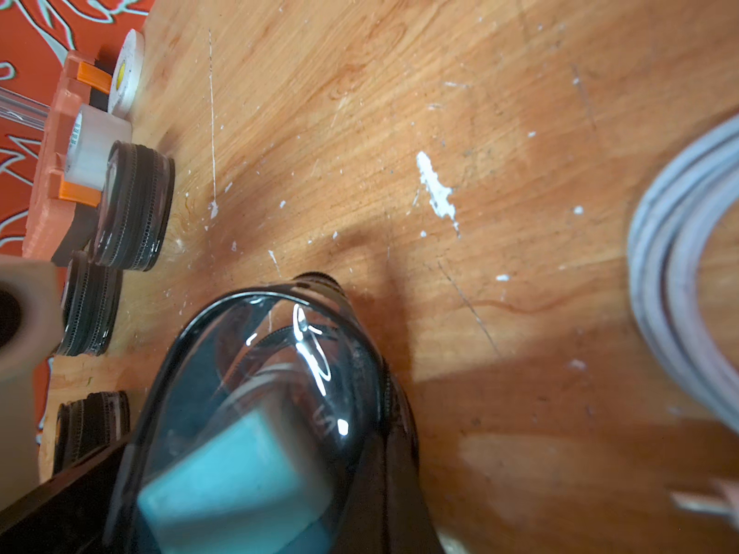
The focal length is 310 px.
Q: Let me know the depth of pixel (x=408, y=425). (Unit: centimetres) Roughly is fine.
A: 9 cm
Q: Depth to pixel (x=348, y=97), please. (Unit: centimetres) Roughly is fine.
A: 13 cm
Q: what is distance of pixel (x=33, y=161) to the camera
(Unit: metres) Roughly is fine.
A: 0.66 m
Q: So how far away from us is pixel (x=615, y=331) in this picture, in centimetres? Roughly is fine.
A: 6 cm
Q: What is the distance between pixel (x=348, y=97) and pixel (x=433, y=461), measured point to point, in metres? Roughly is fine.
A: 0.13 m
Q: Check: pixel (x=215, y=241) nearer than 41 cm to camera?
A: yes
